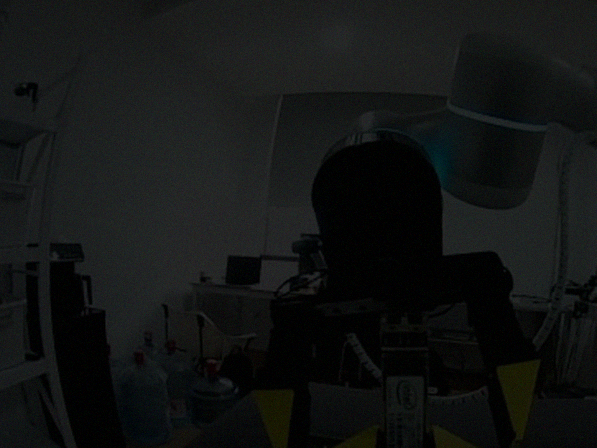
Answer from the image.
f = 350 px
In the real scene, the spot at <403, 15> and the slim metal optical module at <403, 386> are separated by 2.36 metres, point to point.
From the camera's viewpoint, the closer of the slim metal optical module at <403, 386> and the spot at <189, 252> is the slim metal optical module at <403, 386>.
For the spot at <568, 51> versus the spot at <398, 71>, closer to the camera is the spot at <568, 51>.
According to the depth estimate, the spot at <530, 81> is 0.22 metres from the camera.
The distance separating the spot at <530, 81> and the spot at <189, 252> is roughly 2.80 metres.
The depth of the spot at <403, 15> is 1.90 metres.
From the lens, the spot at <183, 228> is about 2.70 metres away.
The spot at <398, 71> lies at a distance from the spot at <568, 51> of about 1.36 metres.
